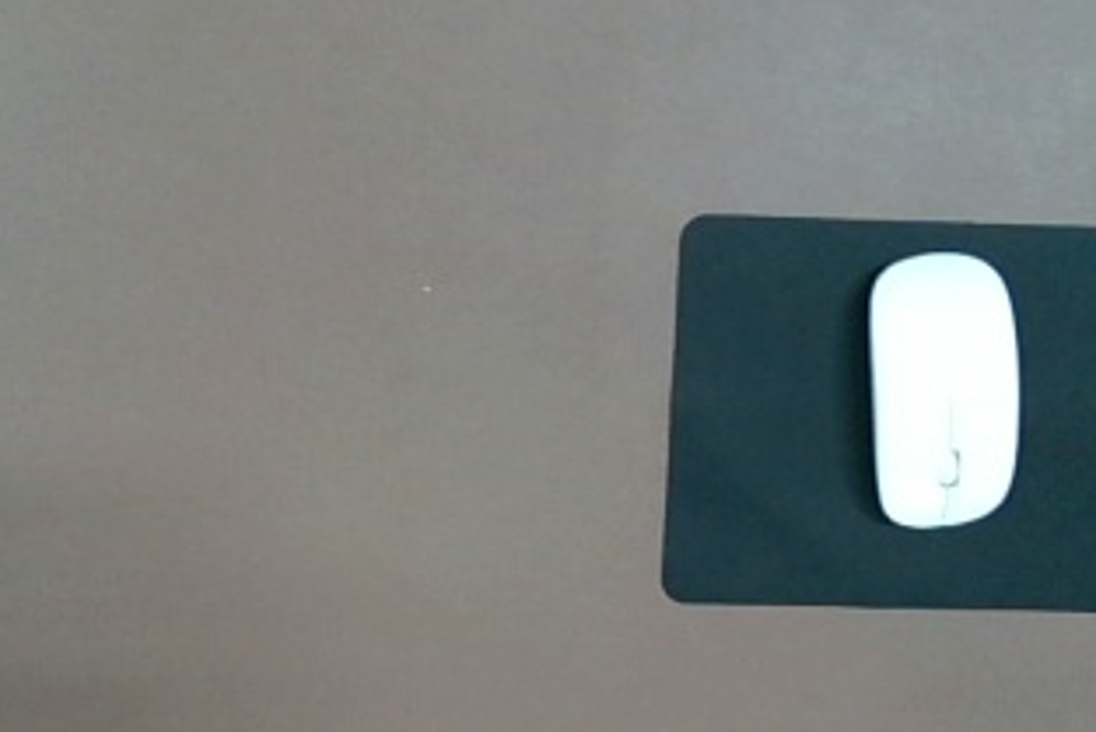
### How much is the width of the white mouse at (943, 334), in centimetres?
~5.9cm.

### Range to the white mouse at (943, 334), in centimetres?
~54.3cm.

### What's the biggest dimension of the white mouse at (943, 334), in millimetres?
~110mm.

